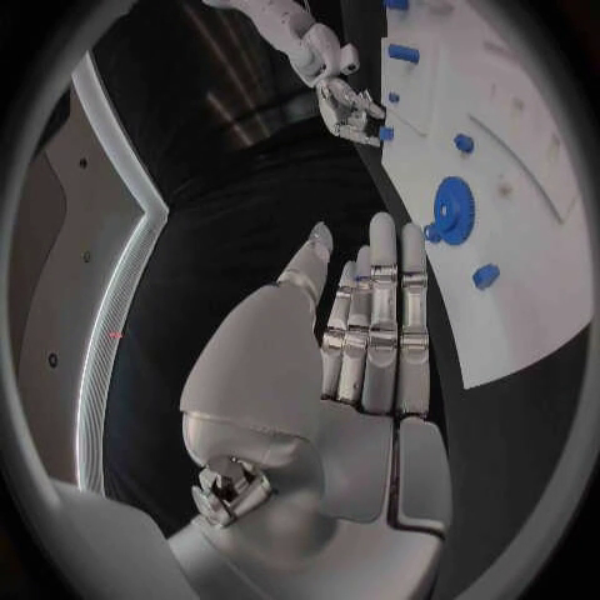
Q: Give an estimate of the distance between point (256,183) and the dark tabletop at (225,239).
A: 506 millimetres
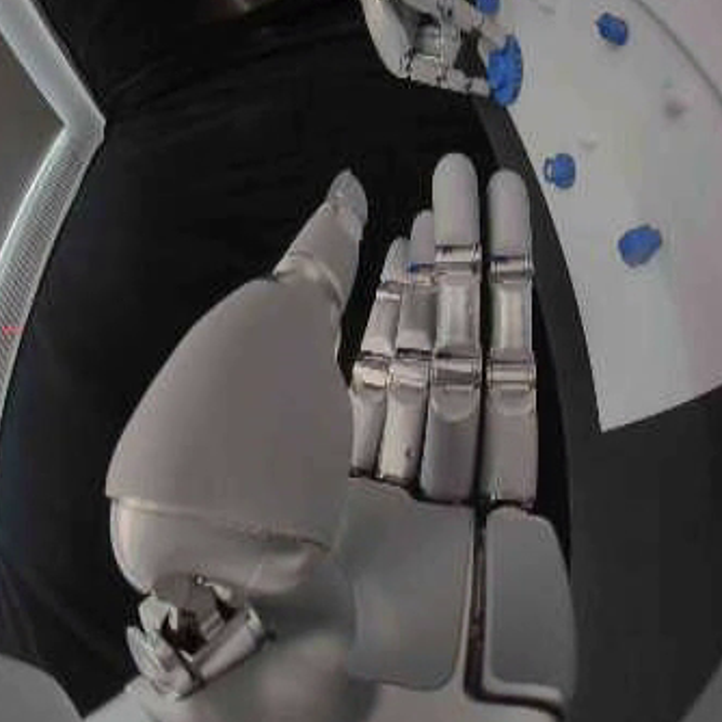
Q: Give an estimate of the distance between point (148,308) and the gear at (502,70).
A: 890 millimetres
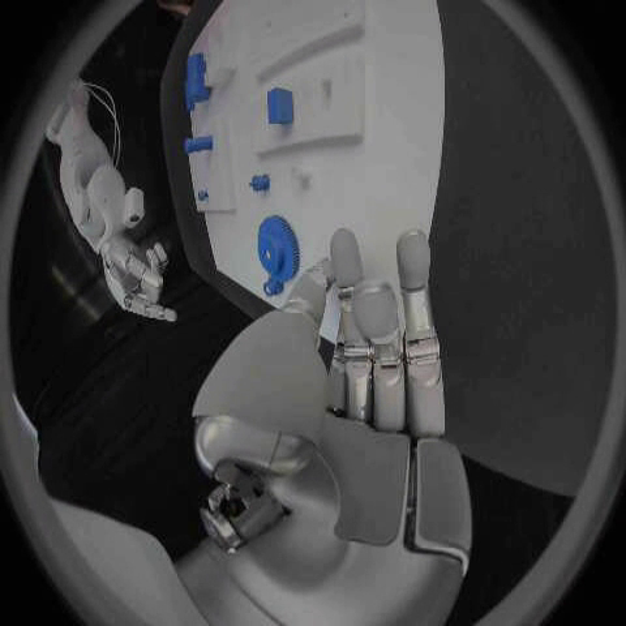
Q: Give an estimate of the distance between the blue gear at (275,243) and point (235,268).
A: 130 millimetres
